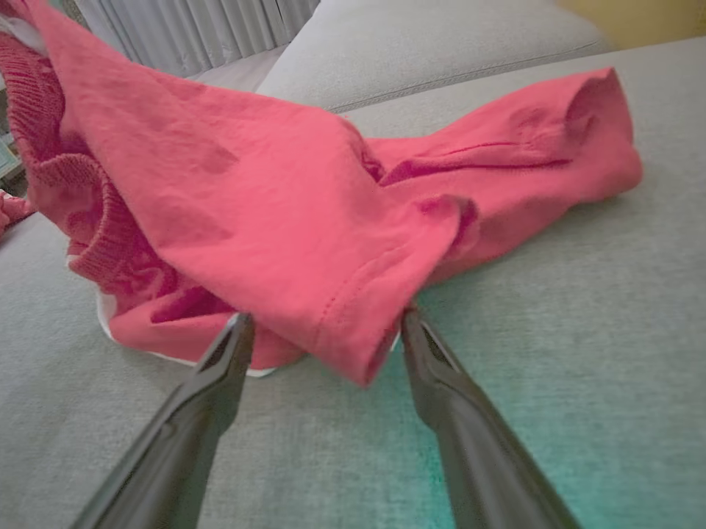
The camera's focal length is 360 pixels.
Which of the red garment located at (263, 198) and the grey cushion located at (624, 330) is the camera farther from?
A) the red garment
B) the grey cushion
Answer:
A
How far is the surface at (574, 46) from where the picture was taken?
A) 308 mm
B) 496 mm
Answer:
B
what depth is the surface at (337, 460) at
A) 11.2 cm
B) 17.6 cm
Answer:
A
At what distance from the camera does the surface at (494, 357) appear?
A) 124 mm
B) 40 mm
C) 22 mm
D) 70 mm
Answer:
A
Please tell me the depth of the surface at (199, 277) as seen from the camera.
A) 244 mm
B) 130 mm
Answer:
B
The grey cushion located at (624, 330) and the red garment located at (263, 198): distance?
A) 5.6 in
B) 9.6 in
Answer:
A
